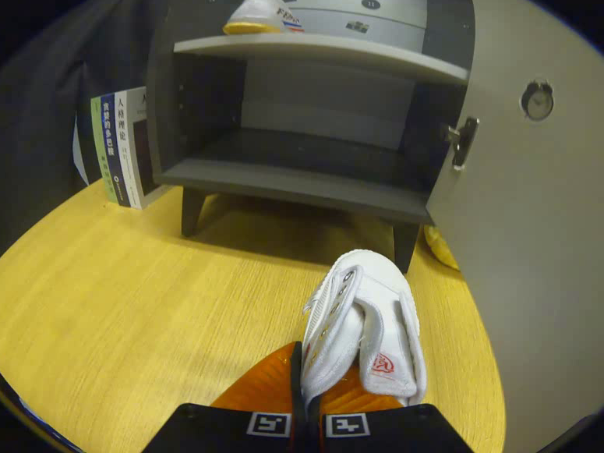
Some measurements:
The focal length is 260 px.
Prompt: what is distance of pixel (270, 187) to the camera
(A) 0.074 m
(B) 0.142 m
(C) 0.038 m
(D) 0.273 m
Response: D

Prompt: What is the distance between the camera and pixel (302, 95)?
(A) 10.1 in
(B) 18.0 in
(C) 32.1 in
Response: B

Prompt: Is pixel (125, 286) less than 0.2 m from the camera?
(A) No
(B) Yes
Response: A

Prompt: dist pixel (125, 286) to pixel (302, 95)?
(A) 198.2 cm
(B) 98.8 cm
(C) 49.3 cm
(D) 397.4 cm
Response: C

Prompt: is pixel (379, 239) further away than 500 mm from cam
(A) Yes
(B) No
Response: B

